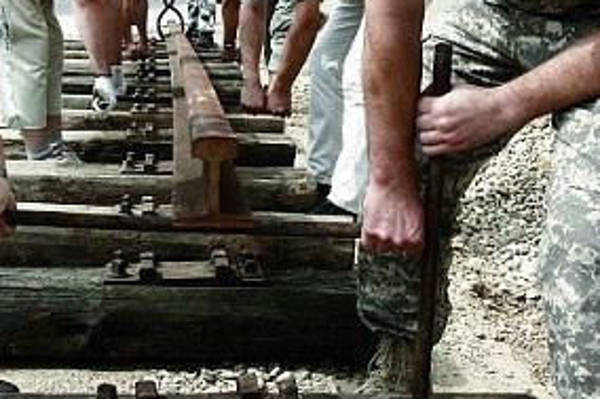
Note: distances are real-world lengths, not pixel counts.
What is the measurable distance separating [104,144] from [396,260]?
124 inches

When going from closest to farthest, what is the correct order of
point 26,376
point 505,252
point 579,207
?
point 579,207, point 26,376, point 505,252

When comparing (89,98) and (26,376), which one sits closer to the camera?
(26,376)

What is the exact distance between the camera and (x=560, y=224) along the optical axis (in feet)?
7.24

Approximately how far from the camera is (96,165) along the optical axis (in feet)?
16.1

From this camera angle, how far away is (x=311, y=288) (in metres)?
3.65

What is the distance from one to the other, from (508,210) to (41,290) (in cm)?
288

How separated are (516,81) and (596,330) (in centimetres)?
52

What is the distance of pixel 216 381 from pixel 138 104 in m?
3.45

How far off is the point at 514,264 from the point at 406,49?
9.17 ft

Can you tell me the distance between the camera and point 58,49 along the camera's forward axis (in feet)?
17.8

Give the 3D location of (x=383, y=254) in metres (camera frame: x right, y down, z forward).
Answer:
(0.20, 0.13, 2.76)

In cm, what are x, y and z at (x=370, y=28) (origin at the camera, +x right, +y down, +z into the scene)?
(15, -36, 238)

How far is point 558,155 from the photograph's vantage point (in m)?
2.29

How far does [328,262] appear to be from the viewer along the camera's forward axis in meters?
4.07

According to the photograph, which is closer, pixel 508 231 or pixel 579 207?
pixel 579 207

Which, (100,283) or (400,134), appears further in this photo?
(100,283)

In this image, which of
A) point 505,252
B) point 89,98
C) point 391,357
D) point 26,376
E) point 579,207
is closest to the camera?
point 579,207

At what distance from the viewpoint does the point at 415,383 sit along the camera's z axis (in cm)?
251

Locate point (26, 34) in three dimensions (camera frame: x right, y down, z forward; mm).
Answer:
(-1301, -781, 5240)

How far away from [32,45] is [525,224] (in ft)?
8.20

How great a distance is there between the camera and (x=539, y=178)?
625 cm

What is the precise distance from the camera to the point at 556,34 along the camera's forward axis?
2.44 meters
